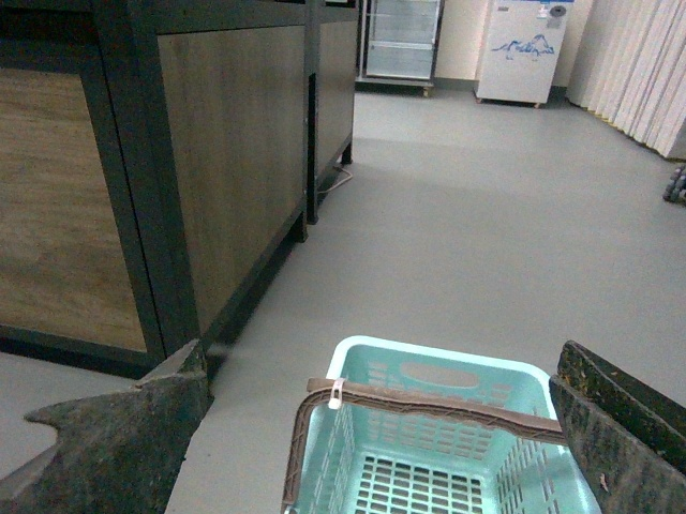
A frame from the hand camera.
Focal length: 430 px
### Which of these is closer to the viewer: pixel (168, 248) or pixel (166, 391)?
pixel (166, 391)

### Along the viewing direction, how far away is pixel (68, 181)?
554 mm

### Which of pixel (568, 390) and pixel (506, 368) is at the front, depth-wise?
pixel (568, 390)

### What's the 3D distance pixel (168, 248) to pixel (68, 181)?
157 mm

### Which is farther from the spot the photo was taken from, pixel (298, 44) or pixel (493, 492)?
pixel (298, 44)

